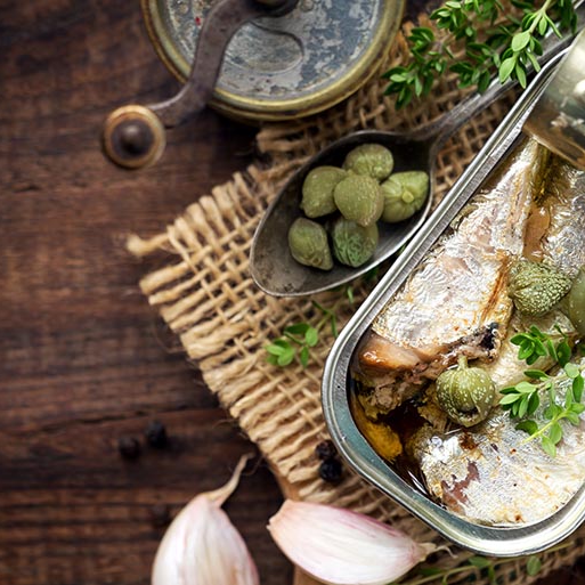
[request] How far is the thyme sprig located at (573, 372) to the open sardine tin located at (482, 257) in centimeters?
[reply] 3.2 cm
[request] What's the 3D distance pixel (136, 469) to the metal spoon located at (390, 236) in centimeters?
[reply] 8.4 cm
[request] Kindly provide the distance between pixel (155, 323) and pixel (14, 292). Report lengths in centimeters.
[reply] 3.5 cm
